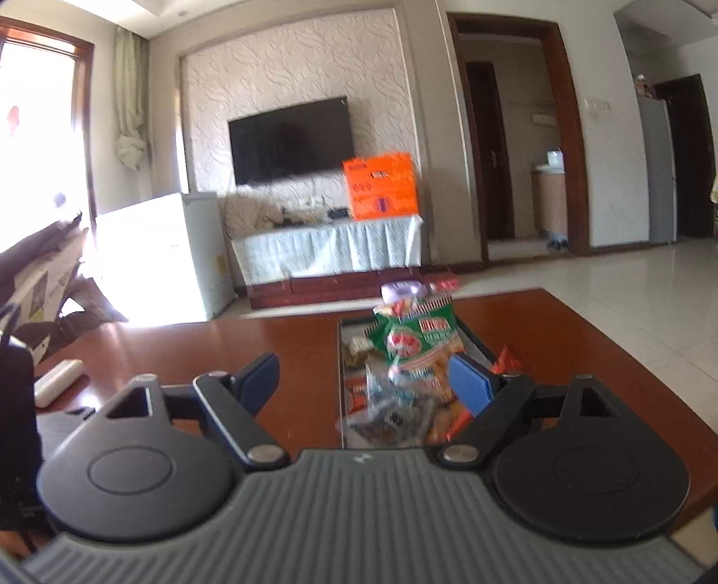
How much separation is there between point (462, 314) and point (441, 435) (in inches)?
13.53

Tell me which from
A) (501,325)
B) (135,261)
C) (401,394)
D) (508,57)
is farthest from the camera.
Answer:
(508,57)

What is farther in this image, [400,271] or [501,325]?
[400,271]

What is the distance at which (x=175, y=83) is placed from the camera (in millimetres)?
2156

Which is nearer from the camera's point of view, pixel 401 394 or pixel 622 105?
pixel 401 394

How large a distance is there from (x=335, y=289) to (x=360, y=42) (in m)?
1.85

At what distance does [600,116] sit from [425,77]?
1.58 metres

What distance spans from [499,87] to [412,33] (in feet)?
5.47

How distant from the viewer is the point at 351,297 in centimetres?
213.7

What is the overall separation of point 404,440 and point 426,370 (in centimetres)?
7.4

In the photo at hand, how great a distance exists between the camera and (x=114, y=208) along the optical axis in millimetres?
2092

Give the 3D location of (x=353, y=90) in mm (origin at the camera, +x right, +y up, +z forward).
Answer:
(-68, 1347, 2186)

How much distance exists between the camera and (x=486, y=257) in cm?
242.1

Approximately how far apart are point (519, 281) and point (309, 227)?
1.42 m

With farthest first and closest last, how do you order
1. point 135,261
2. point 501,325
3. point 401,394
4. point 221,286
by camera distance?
point 221,286, point 135,261, point 501,325, point 401,394

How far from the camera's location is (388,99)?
2191 millimetres

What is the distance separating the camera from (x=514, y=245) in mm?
3069

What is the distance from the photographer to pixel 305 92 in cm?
220.3

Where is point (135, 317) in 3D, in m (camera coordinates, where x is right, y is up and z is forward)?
(-1.677, -0.305, 2.043)

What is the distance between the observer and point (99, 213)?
192.5 cm

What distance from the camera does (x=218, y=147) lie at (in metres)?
2.33

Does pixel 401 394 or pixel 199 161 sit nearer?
pixel 401 394

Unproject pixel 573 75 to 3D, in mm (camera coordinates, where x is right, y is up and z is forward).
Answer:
(1765, 1682, 2016)
